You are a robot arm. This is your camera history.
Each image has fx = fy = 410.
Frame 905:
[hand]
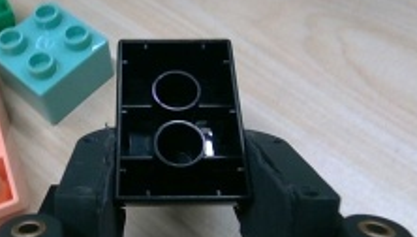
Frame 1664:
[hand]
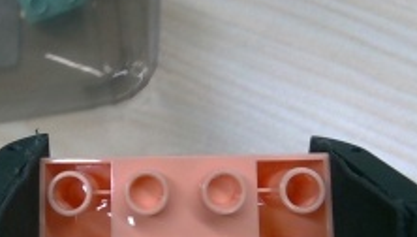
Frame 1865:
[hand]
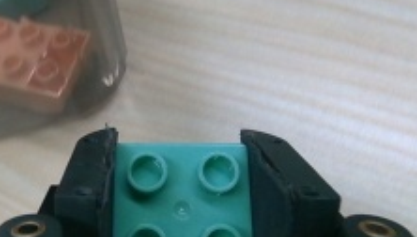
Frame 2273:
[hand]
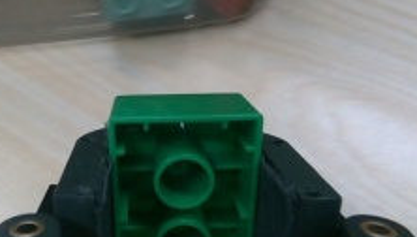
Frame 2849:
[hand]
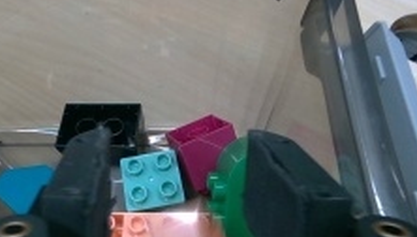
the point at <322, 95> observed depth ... 14.2 cm
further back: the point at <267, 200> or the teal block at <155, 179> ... The teal block at <155, 179>
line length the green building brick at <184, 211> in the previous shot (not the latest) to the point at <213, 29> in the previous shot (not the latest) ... 9.5 cm
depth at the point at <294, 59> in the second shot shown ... 21.7 cm
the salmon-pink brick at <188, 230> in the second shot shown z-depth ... 8.0 cm
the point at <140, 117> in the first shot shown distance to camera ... 9.5 cm
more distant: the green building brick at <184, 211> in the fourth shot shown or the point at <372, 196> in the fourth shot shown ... The point at <372, 196> in the fourth shot shown
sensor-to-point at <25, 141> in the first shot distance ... 13.7 cm
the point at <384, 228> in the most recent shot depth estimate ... 7.3 cm
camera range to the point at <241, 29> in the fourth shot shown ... 16.6 cm
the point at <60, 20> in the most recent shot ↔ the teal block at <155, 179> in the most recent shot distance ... 17.6 cm
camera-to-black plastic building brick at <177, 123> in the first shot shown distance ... 8.9 cm
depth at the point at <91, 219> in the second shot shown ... 8.0 cm
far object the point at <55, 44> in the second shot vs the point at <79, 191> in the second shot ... The point at <55, 44> in the second shot
